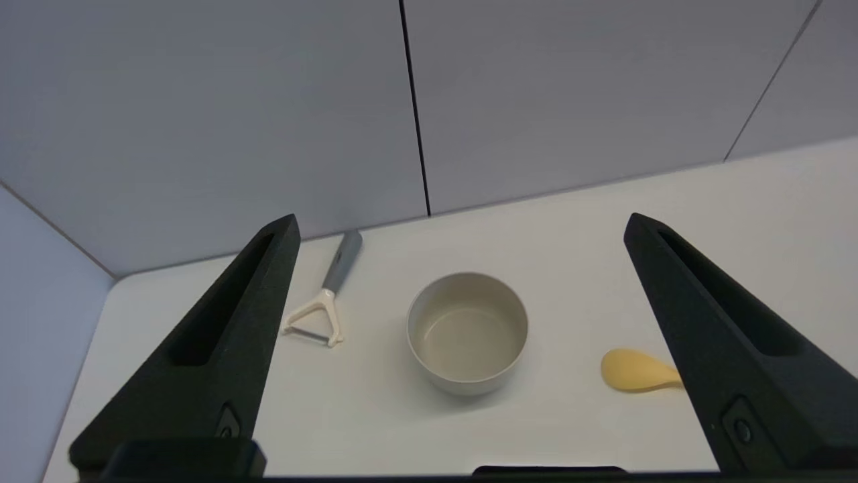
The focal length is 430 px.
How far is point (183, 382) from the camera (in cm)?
7.0
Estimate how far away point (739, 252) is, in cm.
47.8
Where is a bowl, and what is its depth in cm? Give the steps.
Location: (466, 312)
Edges: (467, 273), (467, 394)
Apparent span = 394 - 273 = 121 px
Actual span ≈ 11.6 cm
Depth = focal length * actual span / apparent span = 430 * 11.6 / 121 = 41.2 cm
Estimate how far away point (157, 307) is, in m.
0.518
